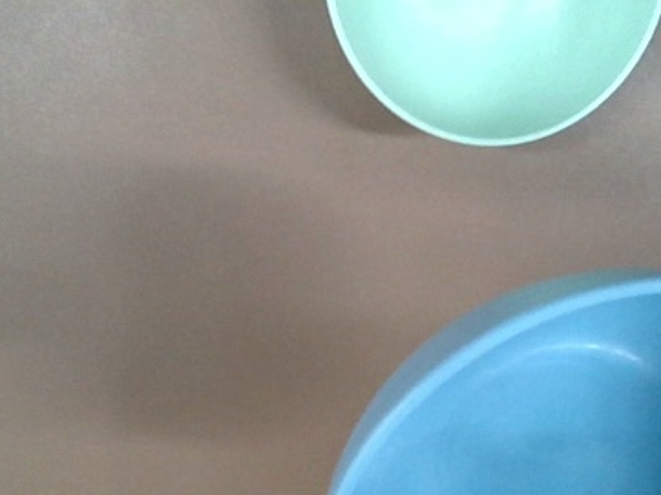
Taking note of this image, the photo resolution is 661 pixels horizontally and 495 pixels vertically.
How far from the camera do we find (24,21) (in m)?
0.330

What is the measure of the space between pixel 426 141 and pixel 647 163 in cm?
11.2

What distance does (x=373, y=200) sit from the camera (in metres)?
0.351

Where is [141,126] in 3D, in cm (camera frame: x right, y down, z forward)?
(-8.8, -5.5, 34.1)

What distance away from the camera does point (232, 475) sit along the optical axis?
0.381 meters

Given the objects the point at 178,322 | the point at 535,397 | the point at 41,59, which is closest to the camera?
the point at 535,397

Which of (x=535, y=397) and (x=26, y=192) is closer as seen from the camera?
(x=535, y=397)

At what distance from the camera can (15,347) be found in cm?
36.2

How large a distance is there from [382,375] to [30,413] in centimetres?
18.6

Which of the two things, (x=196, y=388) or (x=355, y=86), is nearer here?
(x=355, y=86)

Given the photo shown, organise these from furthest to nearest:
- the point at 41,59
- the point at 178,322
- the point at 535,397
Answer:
the point at 178,322 > the point at 41,59 > the point at 535,397

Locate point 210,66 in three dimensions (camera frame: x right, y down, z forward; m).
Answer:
(-0.054, -0.082, 0.337)

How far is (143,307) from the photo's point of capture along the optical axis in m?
0.360

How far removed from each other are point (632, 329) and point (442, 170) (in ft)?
0.618

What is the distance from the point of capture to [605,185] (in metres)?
0.352

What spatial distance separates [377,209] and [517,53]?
0.096 meters

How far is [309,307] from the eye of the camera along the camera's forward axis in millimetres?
362

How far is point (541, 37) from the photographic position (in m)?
0.322

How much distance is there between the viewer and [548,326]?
0.562ft

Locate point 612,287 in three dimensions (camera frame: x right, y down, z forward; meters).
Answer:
(0.053, 0.007, 0.129)

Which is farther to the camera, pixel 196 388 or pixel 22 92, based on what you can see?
pixel 196 388

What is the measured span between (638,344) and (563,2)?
0.197 meters

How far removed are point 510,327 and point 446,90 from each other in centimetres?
21.0
